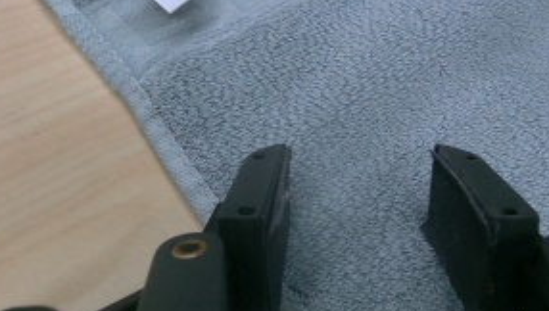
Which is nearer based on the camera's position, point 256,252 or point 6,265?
point 256,252

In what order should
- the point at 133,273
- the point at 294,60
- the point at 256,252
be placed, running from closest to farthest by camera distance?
the point at 256,252 → the point at 133,273 → the point at 294,60

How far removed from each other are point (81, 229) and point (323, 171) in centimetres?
6.5

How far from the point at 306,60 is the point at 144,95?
0.05 m

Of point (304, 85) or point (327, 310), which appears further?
point (304, 85)

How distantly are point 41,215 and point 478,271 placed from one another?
10.8cm

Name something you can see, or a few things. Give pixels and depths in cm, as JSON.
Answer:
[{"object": "towel", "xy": [450, 47], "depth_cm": 15.3}]

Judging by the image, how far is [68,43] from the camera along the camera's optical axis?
0.15 metres

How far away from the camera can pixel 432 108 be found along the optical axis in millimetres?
132

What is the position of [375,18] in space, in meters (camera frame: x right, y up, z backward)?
(0.039, 0.053, -0.158)

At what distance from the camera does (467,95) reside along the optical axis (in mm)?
139

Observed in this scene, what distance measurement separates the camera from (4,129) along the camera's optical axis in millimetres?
131

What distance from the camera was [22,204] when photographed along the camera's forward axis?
11.8cm

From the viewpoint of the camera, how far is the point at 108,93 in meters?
0.14

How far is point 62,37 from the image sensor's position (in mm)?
152

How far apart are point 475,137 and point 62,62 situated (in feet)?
0.45

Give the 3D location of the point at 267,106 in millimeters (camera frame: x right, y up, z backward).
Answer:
(-2, 14, -125)

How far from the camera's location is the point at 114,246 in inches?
4.39
